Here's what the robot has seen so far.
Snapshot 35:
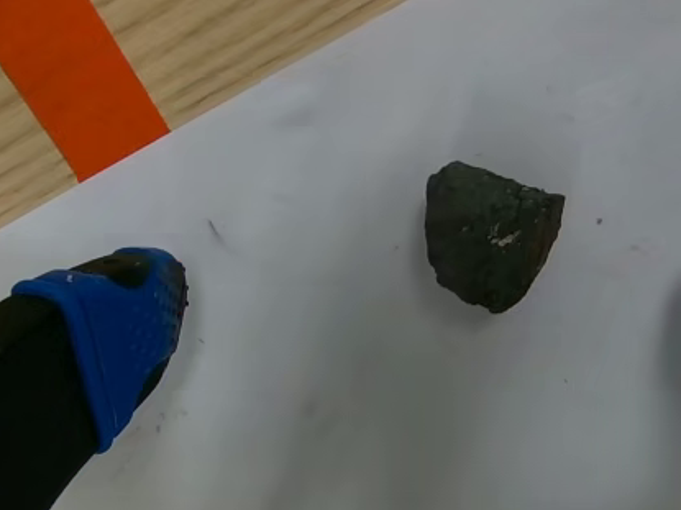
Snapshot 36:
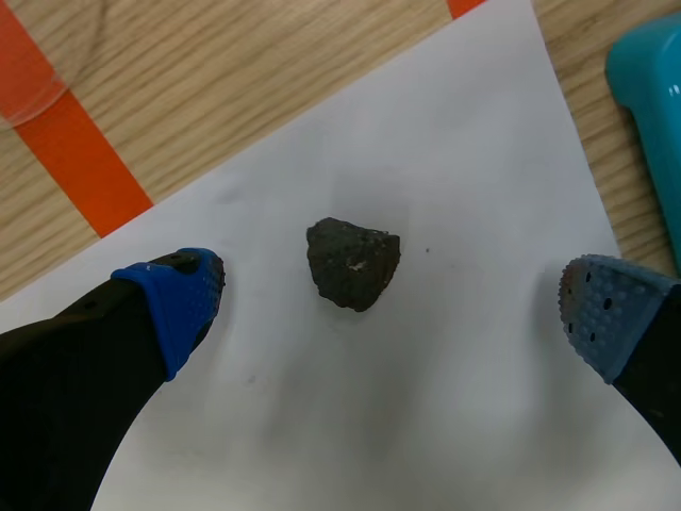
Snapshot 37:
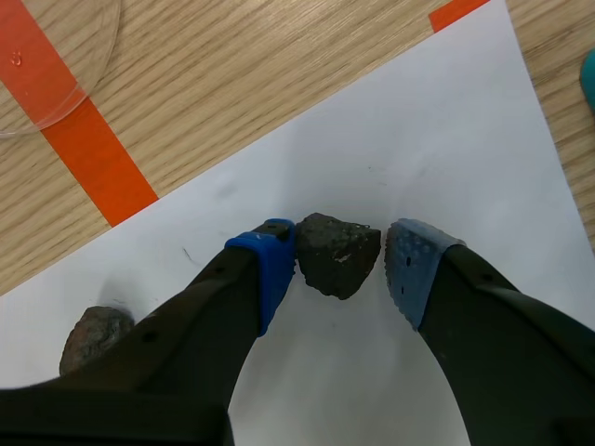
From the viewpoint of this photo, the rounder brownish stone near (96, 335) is 12 cm away.
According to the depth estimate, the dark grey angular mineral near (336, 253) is 12 cm from the camera.
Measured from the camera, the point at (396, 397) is 14 cm away.
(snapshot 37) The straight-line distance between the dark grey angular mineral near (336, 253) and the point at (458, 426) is 9 cm.
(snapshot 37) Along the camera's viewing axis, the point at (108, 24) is 10 cm out.
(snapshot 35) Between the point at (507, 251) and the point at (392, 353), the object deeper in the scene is the point at (392, 353).
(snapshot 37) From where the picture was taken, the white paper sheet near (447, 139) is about 11 cm away.
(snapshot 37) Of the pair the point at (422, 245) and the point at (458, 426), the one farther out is the point at (458, 426).
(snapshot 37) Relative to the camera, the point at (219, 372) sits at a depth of 9 cm.
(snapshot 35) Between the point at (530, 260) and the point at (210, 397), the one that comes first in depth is the point at (530, 260).
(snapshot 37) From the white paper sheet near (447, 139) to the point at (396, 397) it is 10 cm.
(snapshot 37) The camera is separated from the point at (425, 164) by 11 cm.
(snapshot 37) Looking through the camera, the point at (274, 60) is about 10 cm away.
